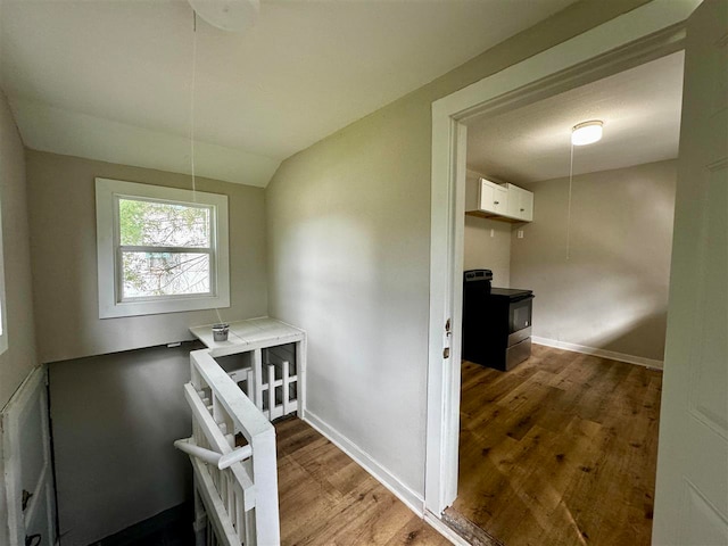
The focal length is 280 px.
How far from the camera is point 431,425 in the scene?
1370mm

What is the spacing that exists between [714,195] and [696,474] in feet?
2.20

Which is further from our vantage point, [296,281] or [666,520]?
[296,281]

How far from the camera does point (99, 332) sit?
2100mm

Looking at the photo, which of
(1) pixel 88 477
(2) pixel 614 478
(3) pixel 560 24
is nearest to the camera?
(3) pixel 560 24

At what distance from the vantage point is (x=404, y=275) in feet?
4.91

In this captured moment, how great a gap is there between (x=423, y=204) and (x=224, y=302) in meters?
2.13

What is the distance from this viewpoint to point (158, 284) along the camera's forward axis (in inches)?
94.0

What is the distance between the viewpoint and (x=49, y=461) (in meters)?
2.00

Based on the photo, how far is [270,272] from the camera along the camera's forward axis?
2822mm

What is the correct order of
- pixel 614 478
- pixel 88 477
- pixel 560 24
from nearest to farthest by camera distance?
pixel 560 24 → pixel 614 478 → pixel 88 477

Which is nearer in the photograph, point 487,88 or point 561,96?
point 487,88

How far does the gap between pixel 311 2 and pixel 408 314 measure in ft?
4.30

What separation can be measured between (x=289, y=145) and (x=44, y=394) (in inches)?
97.4

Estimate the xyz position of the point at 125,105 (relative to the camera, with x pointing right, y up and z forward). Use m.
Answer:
(-1.36, 0.96, 1.62)

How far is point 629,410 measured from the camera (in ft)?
7.43

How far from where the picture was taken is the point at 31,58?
1226 millimetres

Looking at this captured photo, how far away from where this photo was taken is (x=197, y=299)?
253 cm

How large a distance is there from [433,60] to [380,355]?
1479mm

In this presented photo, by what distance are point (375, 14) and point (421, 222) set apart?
31.9 inches

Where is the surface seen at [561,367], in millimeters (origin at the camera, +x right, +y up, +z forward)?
(2159, -1039, 3100)

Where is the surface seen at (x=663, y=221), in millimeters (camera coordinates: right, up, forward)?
(3160, 546, 2986)
